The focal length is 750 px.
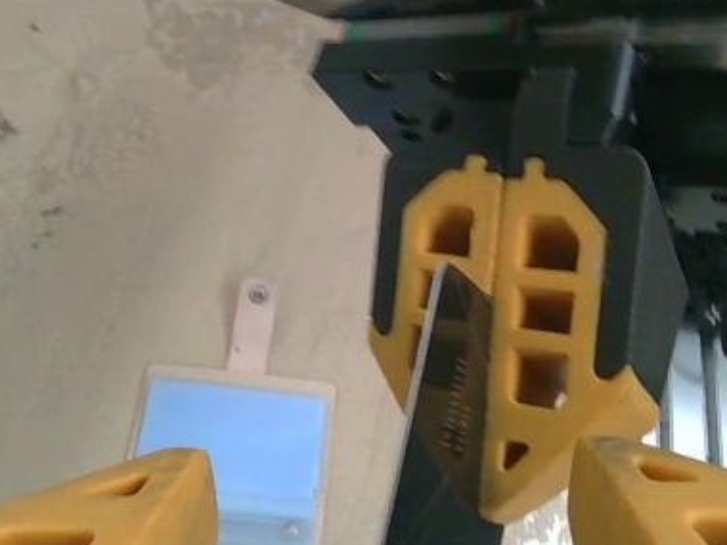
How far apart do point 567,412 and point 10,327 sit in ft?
1.242

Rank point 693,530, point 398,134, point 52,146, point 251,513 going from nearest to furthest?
point 693,530
point 398,134
point 251,513
point 52,146

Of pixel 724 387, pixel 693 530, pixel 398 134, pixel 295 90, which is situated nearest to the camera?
pixel 693 530

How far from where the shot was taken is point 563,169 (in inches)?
5.18

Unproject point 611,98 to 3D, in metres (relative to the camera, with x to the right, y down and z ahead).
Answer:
(0.044, -0.031, 0.130)

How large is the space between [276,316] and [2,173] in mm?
201

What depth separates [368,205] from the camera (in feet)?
1.621

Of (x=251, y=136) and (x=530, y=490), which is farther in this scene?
(x=251, y=136)

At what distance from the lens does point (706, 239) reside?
0.493 m

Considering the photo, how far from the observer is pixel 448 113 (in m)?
0.155

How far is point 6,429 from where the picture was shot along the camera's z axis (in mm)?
403

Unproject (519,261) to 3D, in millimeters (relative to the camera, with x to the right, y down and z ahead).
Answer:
(28, -2, 136)

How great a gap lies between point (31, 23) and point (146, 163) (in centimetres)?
15.7

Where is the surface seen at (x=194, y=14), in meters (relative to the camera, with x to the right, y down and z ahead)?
(-0.130, -0.198, 0.559)

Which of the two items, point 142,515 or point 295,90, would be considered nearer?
point 142,515

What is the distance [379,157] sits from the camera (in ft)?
1.684

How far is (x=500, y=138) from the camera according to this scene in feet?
0.475

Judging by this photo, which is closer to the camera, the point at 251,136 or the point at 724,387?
the point at 724,387

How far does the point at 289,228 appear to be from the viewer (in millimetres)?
479

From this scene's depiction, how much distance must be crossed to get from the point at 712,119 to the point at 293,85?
1.394 ft

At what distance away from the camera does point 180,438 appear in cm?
40.7

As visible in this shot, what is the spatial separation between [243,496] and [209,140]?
0.772 ft

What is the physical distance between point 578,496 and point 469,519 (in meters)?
0.045
